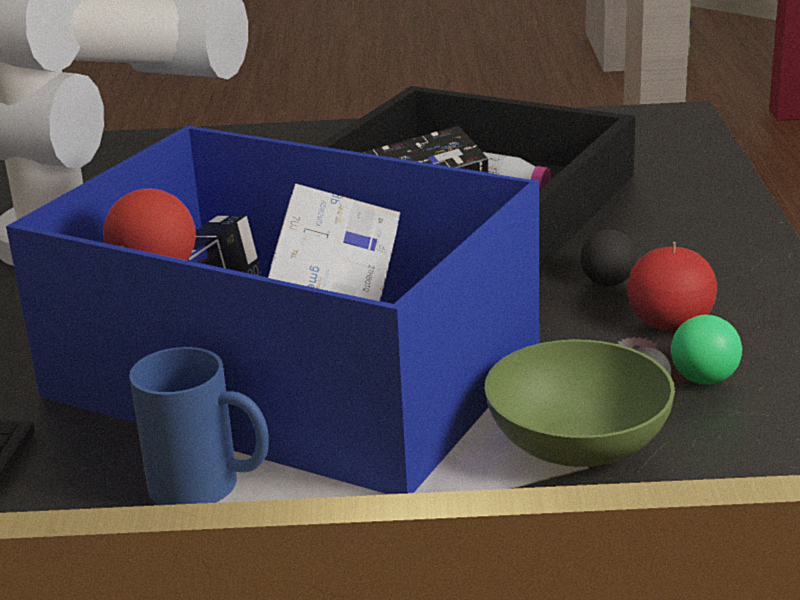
Prompt: Give me the direct distance from the ball near column 706, row 349 to the mug near column 190, row 426.
Response: roughly 445 millimetres

Prompt: Check whether the bowl near column 579, row 400 lies at a greater depth than the spot at column 128, row 61.
Response: no

Prompt: Camera distance of the ball near column 706, row 349?
Response: Roughly 1171 millimetres.

